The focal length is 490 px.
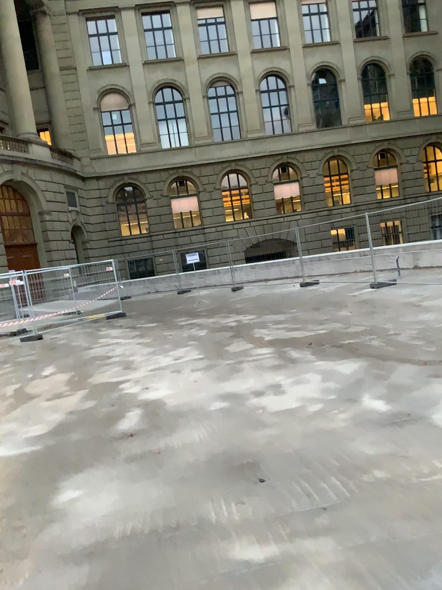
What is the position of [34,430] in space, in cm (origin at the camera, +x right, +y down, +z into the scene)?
(-178, 137, 470)

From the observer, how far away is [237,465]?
337cm

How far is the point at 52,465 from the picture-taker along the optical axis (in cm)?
383

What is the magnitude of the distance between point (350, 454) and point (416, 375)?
69.8 inches

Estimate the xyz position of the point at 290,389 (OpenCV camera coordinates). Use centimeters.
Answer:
(70, 101, 488)

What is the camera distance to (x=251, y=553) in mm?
2340

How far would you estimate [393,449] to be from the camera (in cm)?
323

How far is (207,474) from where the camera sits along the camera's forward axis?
10.8 feet

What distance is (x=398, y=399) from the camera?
4.15 m

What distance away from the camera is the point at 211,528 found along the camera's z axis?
8.59 feet

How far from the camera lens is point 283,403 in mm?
4500

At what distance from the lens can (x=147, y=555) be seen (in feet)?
8.05

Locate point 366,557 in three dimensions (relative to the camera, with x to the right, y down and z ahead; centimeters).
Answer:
(65, 120, 218)

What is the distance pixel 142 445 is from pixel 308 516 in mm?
1797
